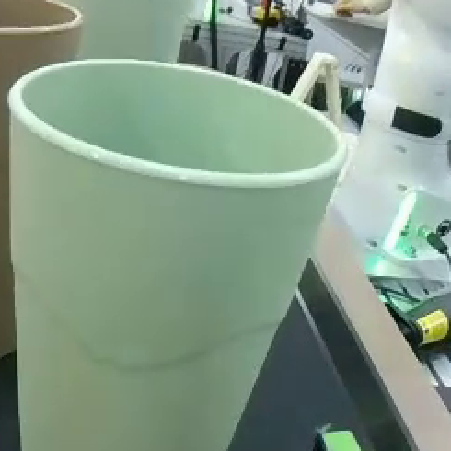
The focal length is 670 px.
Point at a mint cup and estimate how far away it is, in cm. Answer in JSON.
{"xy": [172, 186], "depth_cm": 13.2}
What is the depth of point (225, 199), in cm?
13.4
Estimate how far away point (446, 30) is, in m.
0.660
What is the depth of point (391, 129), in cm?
71.9
